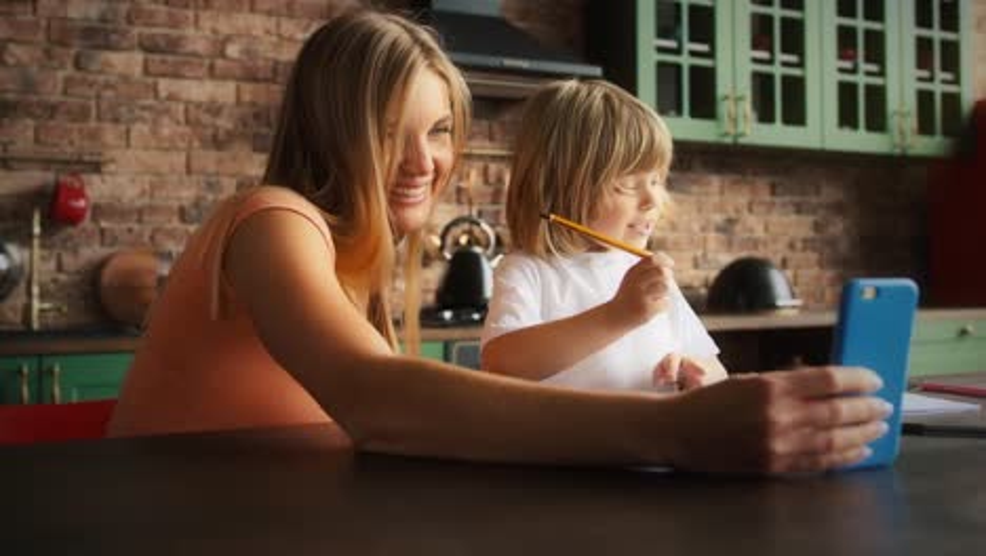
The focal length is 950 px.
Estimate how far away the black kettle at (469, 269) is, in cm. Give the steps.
Endpoints: (468, 215), (461, 311)
Actual size ≈ 29.0 cm
Size in pixels = sqrt((468 - 461)^2 + (311 - 215)^2) = 96 px
Depth = focal length * actual size / size in pixels = 950 * 29.0 / 96 = 287.0 cm
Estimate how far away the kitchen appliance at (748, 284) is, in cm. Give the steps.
Endpoints: (706, 305), (801, 300)
Actual size ≈ 32.8 cm
Size in pixels = sqrt((801 - 706)^2 + (305 - 300)^2) = 95 px
Depth = focal length * actual size / size in pixels = 950 * 32.8 / 95 = 328.0 cm
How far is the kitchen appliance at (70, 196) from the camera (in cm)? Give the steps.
Endpoints: (70, 174), (70, 225)
Actual size ≈ 14.7 cm
Size in pixels = 225 - 174 = 51 px
Depth = focal length * actual size / size in pixels = 950 * 14.7 / 51 = 273.8 cm
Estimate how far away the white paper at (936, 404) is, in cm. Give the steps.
Endpoints: (902, 398), (979, 410)
Actual size ≈ 8.1 cm
Size in pixels = sqrt((979 - 902)^2 + (410 - 398)^2) = 78 px
Depth = focal length * actual size / size in pixels = 950 * 8.1 / 78 = 98.7 cm
